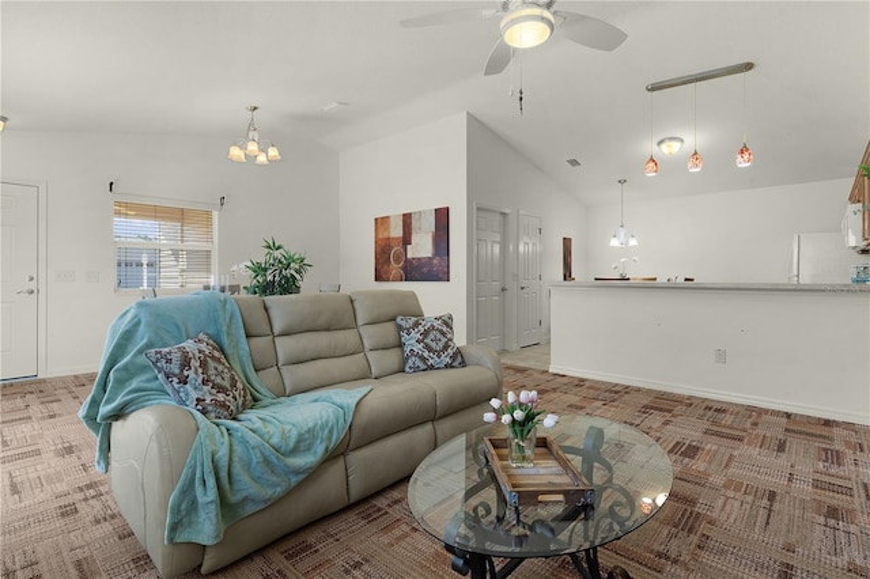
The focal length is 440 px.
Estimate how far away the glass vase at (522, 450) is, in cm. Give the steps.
Edge pixels: (531, 429), (531, 467)
Actual span ≈ 13.5 cm
Span in the image = 467 - 429 = 38 px
Depth = focal length * actual span / span in the image = 440 * 13.5 / 38 = 156.3 cm
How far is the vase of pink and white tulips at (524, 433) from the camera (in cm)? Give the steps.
Edge pixels: (491, 399), (532, 464)
Actual span ≈ 27.9 cm
Span in the image = sqrt((532 - 491)^2 + (464 - 399)^2) = 77 px
Depth = focal length * actual span / span in the image = 440 * 27.9 / 77 = 159.4 cm
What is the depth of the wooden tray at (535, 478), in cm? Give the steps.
Edge pixels: (496, 484), (591, 484)
Actual span ≈ 31.6 cm
Span in the image = 591 - 496 = 95 px
Depth = focal length * actual span / span in the image = 440 * 31.6 / 95 = 146.4 cm
